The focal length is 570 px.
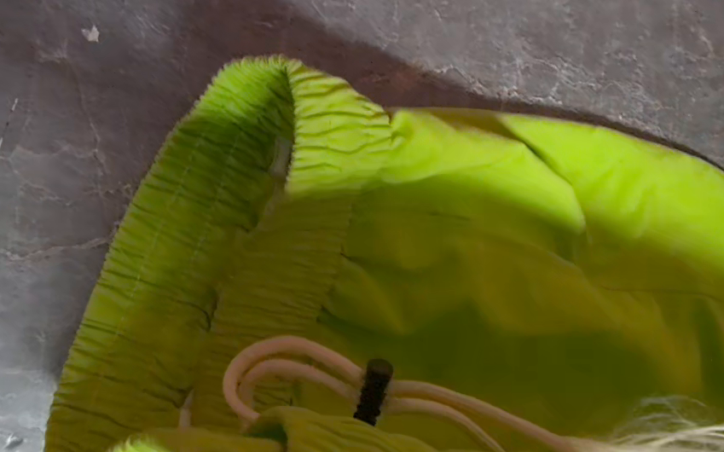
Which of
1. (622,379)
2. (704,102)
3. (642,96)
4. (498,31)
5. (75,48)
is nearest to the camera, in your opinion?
(75,48)

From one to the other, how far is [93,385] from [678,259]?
34.6cm

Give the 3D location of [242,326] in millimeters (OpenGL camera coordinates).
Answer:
(-50, -38, -228)

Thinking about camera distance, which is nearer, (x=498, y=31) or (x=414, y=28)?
(x=414, y=28)

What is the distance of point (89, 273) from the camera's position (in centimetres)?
22.3

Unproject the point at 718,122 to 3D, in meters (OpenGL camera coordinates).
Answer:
(0.223, 0.060, -0.409)

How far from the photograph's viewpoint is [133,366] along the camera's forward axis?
204mm

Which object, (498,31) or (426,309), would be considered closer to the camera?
(426,309)

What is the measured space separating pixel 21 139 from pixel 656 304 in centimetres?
35.6

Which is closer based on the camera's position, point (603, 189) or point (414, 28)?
point (414, 28)

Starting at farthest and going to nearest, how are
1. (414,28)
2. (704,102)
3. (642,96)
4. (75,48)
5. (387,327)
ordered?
1. (704,102)
2. (642,96)
3. (414,28)
4. (387,327)
5. (75,48)

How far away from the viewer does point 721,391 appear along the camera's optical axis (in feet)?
1.309

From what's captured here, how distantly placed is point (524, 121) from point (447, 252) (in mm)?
81

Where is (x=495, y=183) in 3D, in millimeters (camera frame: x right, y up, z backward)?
(64, 19, -302)

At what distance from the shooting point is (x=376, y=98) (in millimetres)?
286

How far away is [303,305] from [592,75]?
0.218 meters

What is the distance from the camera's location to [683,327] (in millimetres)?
385

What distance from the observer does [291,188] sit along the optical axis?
9.13 inches

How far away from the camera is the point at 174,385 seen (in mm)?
209

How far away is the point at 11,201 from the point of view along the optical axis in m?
0.208

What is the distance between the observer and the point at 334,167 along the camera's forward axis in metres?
0.237

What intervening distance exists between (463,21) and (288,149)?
12.8cm

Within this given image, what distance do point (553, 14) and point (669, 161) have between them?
4.35 inches
